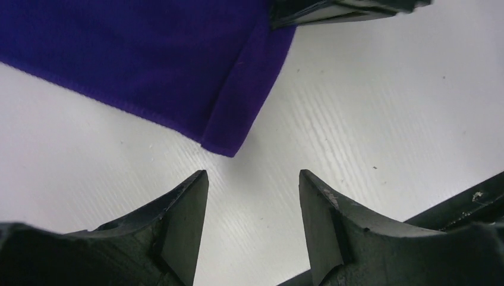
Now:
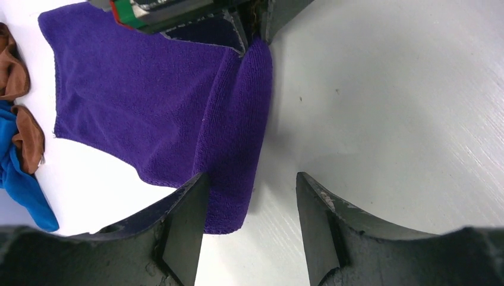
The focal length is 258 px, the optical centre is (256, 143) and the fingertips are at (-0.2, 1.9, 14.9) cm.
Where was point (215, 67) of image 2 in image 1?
[243, 26]
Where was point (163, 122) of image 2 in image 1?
[153, 56]
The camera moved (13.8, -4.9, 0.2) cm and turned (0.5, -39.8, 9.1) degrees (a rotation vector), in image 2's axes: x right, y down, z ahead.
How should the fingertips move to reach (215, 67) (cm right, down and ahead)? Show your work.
In image 1: (243, 26)
Lens distortion: small
Corrected for the turn = (243, 26) rotated by (-0.5, 39.8, -9.1) degrees = (423, -8)
Parallax in x = 423 − 215 = 208 px
Pixels from centre = 423 − 256 = 167 px
Depth = (focal length × move right − pixels from centre × move ahead) ÷ parallax = (258 × 13.8 − 167 × 0.2) ÷ 208 = (3560.4 − 33.4) ÷ 208 = 3527 ÷ 208 = 17.0 cm
Right of the camera = (x − centre x) × depth ÷ focal length = (215 − 256) × 17.0 ÷ 258 = -2.7 cm
Down from the camera = (y − centre y) × depth ÷ focal length = (67 − 143) × 17.0 ÷ 258 = -5.0 cm
Offset = (right, down, depth) − fingertips = (-2.7, -5.0, 17.0) − (-0.2, 1.9, 14.9) = (-2.5, -6.9, 2.1) cm
Between the fingers? no
